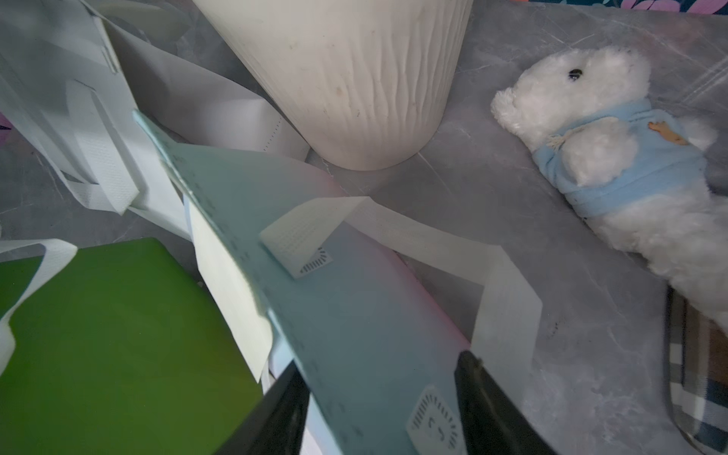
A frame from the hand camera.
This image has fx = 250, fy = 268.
Operator: How big a vertical shift, in the gripper's frame, aims the gripper at the teddy bear @ (620, 157)?
Robot: Jog 1.7 in up.
Operator: How much lateral travel brings the tool tip in line with the teddy bear @ (620, 157)?
Robot: Looks like 7.0 in right.
Operator: Estimate how much forward motion is left before the fingertips come level with the teddy bear @ (620, 157).
Robot: About 5.0 in along the axis.
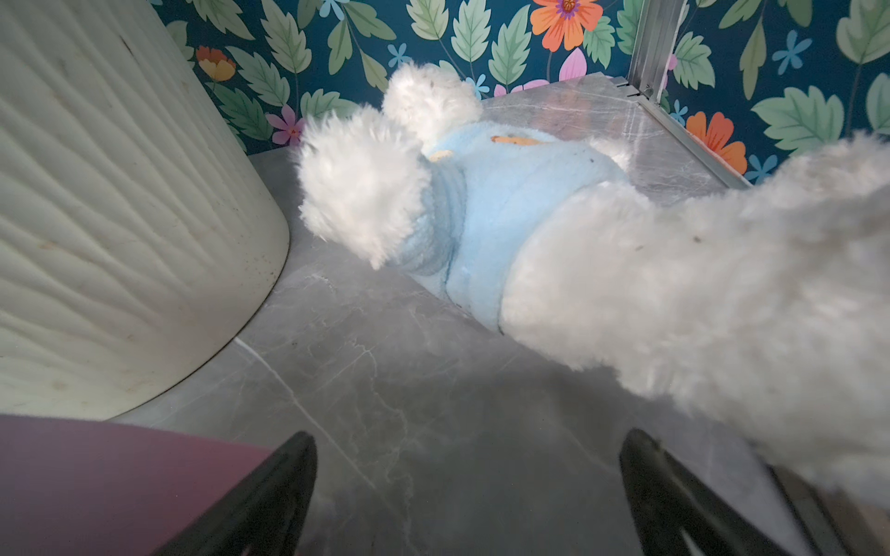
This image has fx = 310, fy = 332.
Operator: How big a vertical shift, in the gripper's frame, aims the gripper at the teddy bear @ (724, 296)?
Robot: Jog 1.9 in up.
Operator: How much lateral travel brings the tool tip in line with the teddy bear @ (724, 296)?
Robot: Looks like 2.5 in right.
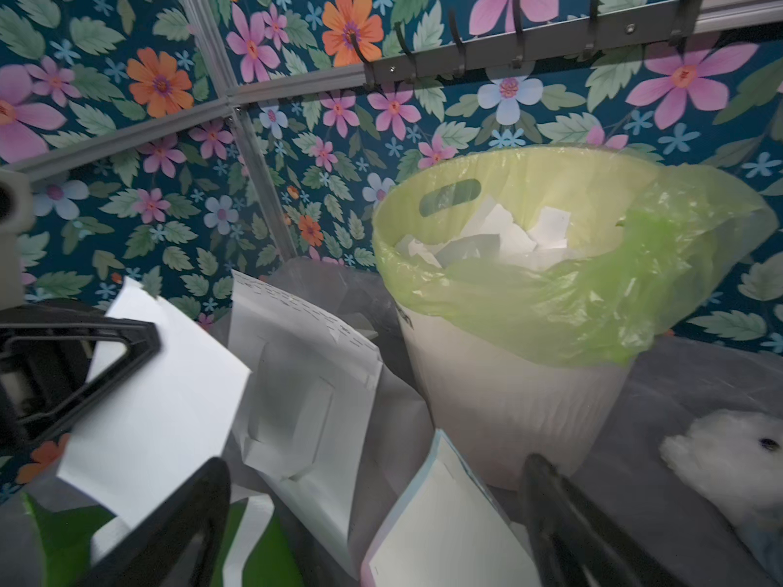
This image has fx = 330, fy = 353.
Operator: How much lateral travel brings the tool tip in line with the small torn white paper scrap @ (156, 429)?
Robot: Looks like 4.3 in left.
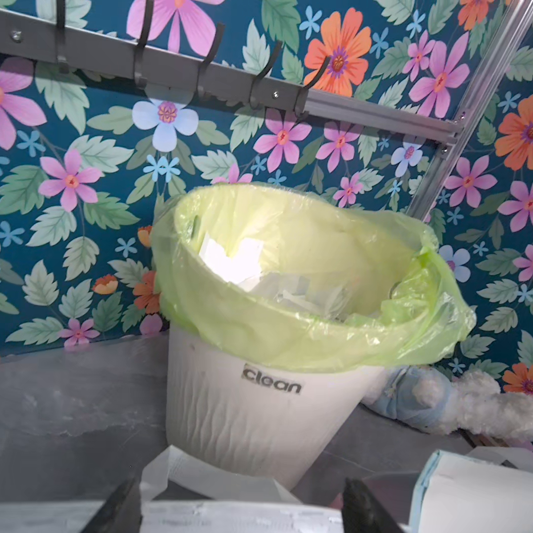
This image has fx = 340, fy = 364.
Operator: How much lateral travel brings the tool tip in line with the white ribbed plastic bin @ (255, 419)?
Robot: Looks like 0.3 in right.
